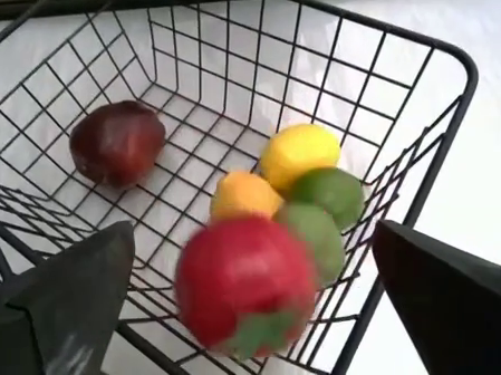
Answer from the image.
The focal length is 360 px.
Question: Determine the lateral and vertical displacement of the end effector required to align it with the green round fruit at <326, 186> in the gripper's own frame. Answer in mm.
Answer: right 57 mm / down 31 mm

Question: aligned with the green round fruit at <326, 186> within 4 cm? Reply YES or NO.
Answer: NO

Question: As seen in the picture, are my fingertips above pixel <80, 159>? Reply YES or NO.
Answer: NO

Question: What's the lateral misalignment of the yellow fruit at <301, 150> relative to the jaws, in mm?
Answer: right 46 mm

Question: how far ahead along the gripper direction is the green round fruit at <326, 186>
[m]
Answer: 0.119 m

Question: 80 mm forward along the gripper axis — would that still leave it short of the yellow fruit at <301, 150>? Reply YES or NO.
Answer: YES

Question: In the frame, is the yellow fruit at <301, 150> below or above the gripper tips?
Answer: above

